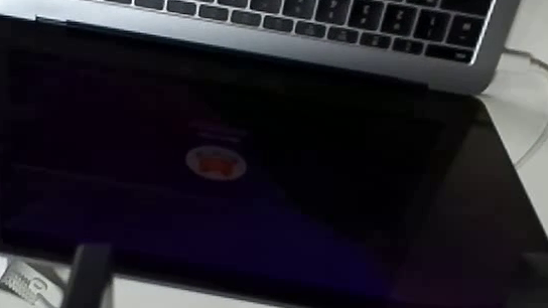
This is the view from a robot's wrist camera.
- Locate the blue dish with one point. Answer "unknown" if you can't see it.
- unknown
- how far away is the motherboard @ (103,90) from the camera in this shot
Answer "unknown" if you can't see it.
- unknown
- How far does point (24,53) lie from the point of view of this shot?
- About 39.9 cm.
